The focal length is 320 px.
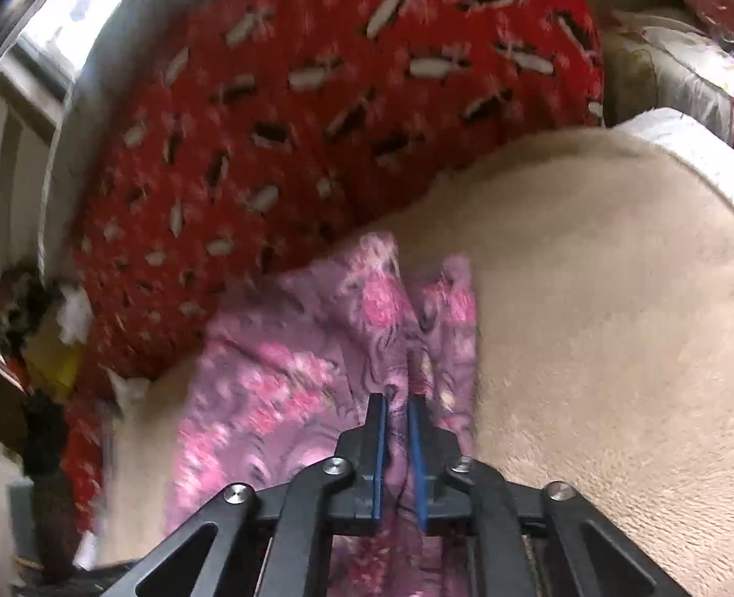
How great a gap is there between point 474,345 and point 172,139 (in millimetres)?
322

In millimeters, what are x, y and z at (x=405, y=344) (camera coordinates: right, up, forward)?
(16, -19, 134)

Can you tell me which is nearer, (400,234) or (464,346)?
(464,346)

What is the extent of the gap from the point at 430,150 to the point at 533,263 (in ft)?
0.541

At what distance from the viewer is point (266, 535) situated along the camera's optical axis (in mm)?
62

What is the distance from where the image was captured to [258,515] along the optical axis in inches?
2.45

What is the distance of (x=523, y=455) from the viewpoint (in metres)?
0.100

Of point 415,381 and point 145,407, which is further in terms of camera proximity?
point 145,407

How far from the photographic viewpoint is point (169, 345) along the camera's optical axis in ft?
1.625

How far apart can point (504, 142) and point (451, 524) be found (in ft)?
0.939

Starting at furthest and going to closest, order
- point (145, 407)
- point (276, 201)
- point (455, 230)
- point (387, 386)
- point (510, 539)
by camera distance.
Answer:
1. point (145, 407)
2. point (276, 201)
3. point (455, 230)
4. point (387, 386)
5. point (510, 539)

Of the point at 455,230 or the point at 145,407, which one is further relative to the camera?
the point at 145,407

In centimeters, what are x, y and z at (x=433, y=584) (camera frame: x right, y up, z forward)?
(2.1, -9.6, 7.5)

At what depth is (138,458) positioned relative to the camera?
385mm

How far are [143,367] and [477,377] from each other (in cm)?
70.5

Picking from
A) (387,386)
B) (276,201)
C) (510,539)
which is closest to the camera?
(510,539)

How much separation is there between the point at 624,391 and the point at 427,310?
0.097 m

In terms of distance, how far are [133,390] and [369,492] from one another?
2.638 feet

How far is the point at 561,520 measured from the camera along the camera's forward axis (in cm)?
4.8

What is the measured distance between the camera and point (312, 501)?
2.44 inches

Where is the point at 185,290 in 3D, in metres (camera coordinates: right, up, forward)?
(-0.255, 0.014, 0.398)

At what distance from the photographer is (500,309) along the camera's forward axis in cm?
14.3

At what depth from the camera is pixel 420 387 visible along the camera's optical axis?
4.98 inches
